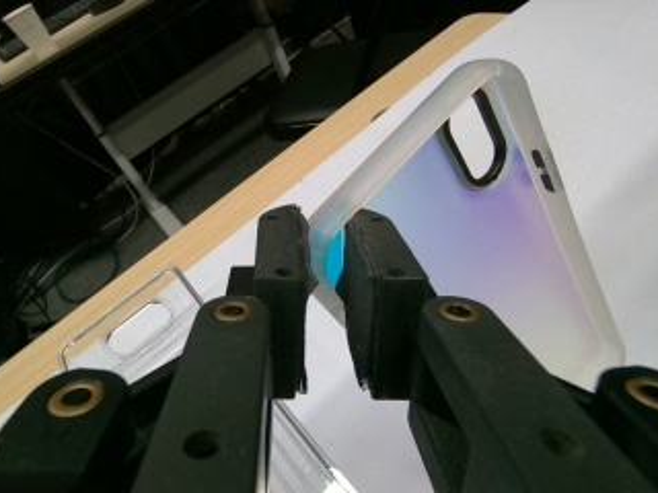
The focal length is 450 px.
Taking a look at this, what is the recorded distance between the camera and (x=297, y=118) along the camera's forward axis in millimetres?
1020

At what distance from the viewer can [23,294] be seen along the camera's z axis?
1.593 m

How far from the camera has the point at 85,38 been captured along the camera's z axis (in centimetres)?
89.1

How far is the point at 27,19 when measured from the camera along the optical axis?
983mm

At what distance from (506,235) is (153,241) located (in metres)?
1.600

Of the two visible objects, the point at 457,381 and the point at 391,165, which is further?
the point at 391,165

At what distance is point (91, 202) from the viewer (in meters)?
1.799

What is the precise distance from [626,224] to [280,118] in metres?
0.843

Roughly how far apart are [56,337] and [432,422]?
0.481 m

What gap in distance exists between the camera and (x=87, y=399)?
2.35 inches

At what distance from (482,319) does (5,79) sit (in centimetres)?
130.4

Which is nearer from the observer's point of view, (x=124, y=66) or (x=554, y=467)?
(x=554, y=467)

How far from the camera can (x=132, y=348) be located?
0.369 metres

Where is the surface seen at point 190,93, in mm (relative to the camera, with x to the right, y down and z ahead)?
(-508, -560, 1591)

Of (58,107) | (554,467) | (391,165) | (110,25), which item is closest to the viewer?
(554,467)

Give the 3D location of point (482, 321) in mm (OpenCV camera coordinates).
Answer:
(24, 12, 72)

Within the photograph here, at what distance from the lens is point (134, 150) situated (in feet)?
5.113
